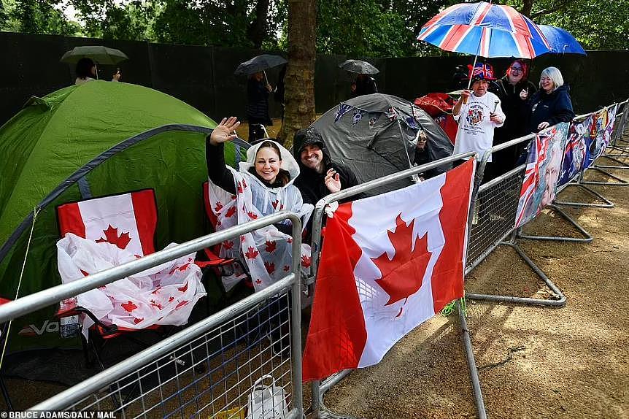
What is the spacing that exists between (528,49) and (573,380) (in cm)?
302

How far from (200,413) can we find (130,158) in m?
1.90

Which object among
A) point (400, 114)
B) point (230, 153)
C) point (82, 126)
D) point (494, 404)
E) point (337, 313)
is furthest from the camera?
point (400, 114)

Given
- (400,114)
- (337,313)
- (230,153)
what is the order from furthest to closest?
(400,114), (230,153), (337,313)

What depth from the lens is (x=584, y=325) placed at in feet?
11.2

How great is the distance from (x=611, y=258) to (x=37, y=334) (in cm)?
529

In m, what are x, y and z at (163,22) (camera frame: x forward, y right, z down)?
(15.32, -5.34, -6.61)

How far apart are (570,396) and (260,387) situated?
193 centimetres

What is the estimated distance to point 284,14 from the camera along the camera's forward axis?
17062 millimetres

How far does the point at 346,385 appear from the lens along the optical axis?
279 centimetres

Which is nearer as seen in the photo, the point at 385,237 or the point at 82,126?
the point at 385,237

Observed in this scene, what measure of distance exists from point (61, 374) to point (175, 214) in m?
1.40

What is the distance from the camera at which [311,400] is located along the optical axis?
101 inches

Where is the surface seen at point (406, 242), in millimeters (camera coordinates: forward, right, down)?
(2447, 523, 188)

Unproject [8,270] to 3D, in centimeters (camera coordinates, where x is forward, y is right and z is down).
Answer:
(276, -196, 39)

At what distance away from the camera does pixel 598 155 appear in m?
7.01

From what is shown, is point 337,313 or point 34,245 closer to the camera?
point 337,313

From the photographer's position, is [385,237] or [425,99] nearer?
[385,237]

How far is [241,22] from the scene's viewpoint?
15.3 meters

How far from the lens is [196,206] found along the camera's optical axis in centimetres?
369

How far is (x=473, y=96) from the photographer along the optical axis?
488 cm

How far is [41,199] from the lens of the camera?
2836 millimetres

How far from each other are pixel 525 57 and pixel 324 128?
286 centimetres
